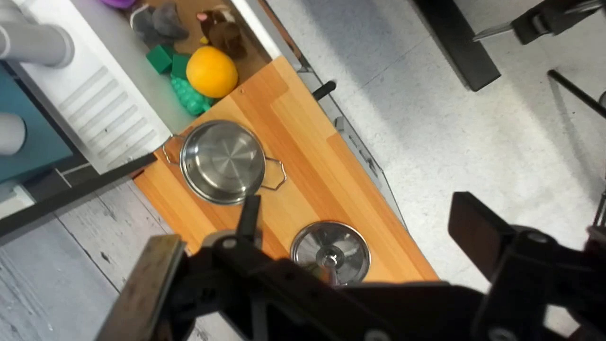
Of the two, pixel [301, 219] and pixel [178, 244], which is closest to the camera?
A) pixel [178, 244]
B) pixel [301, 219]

A)

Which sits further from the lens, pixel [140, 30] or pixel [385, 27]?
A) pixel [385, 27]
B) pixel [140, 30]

A)

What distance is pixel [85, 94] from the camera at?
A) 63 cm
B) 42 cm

B)

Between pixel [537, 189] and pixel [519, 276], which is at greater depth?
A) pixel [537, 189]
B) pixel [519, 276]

A)

